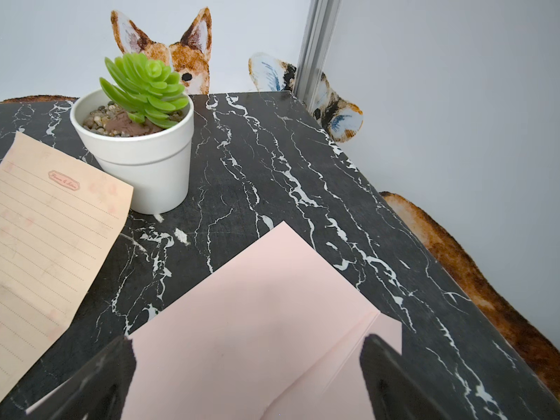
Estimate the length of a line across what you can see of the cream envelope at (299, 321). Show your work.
Actual span ≈ 19.0 cm
Endpoints: (150, 321), (397, 321)
Apparent span = 397 − 150 = 247 px
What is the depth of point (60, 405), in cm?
6.7
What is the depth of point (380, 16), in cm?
32.1
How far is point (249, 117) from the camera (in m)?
0.371
